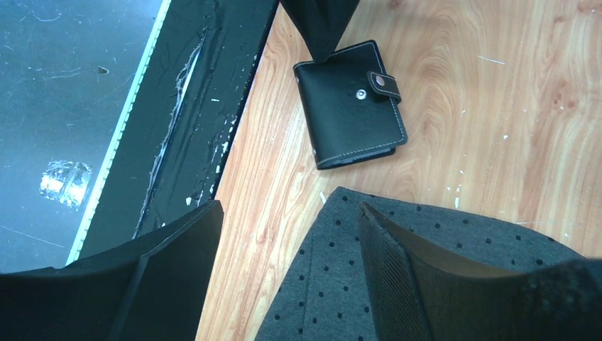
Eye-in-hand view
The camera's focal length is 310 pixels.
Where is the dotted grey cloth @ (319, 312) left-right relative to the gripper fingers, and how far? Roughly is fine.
right by 2cm
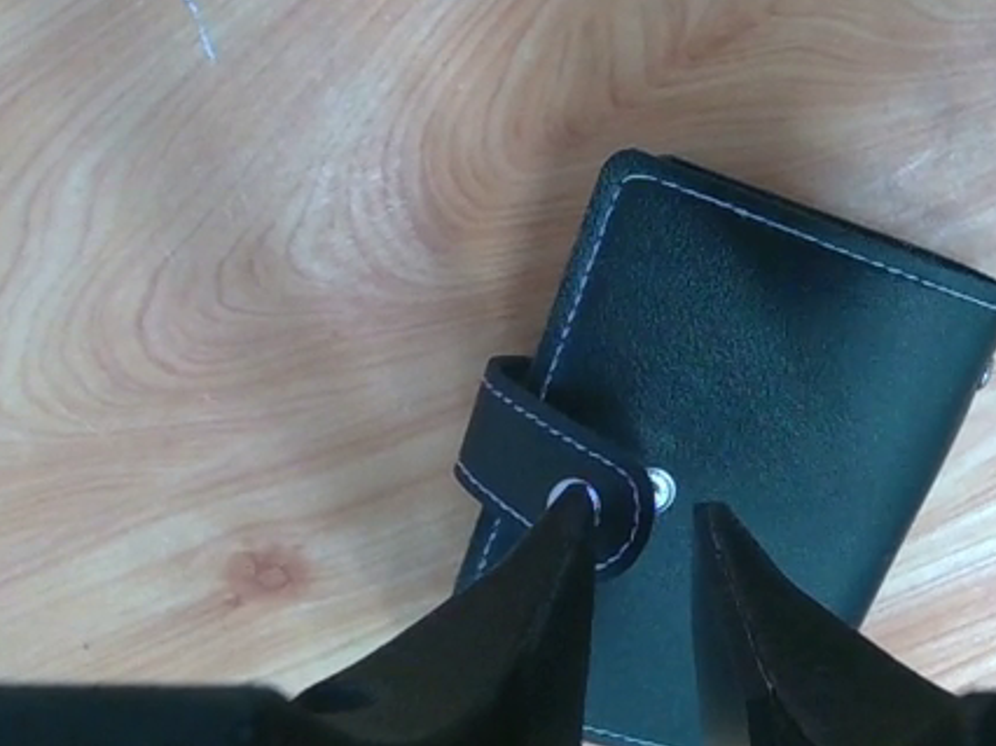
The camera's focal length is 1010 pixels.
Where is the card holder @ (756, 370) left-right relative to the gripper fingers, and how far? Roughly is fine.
right by 2cm
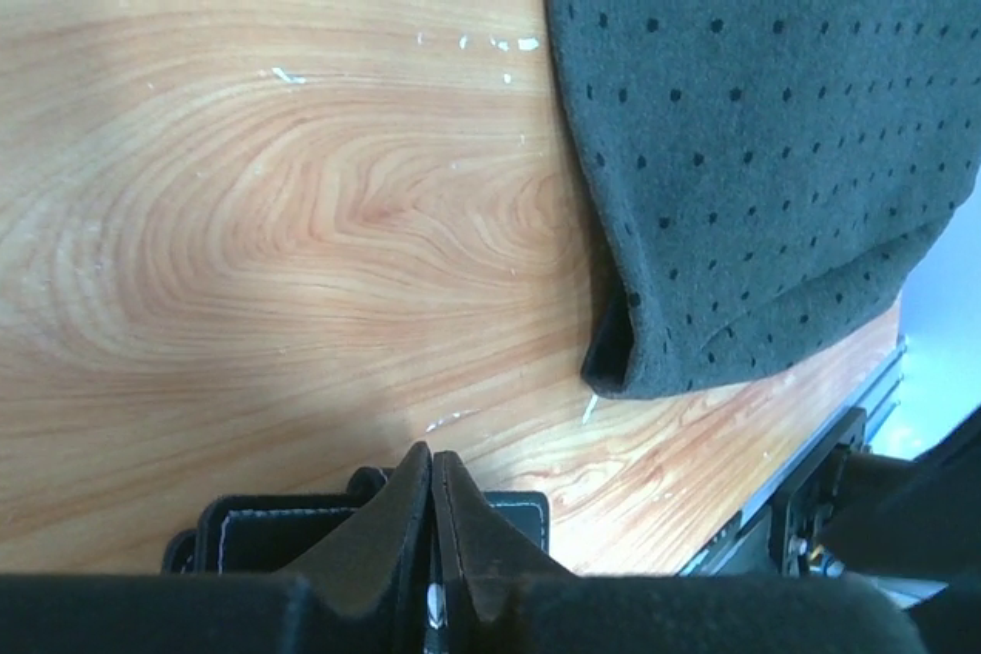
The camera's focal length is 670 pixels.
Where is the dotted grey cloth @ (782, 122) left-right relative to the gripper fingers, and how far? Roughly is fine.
right by 12cm
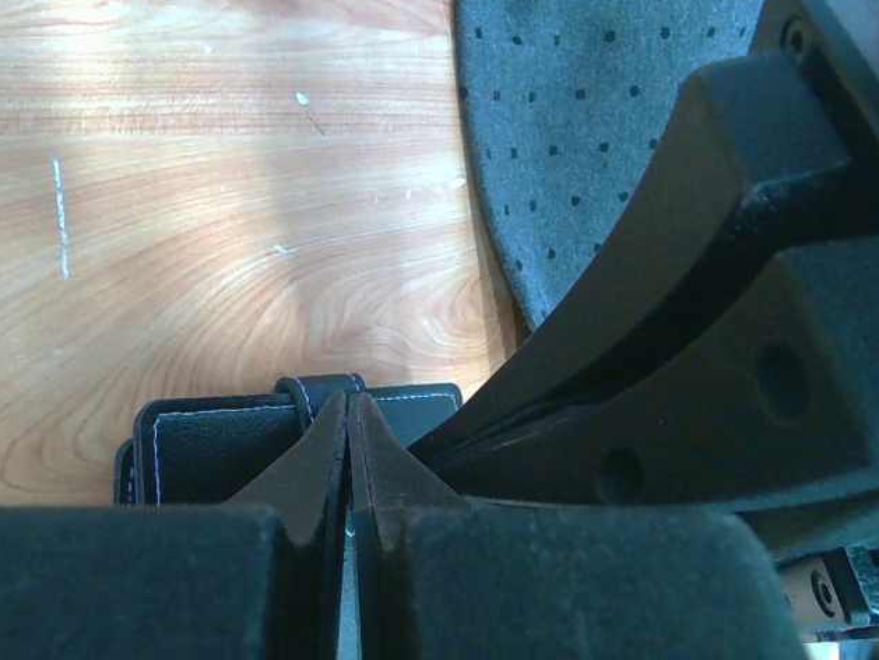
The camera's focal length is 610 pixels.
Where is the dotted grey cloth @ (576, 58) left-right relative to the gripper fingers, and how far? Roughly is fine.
right by 8cm
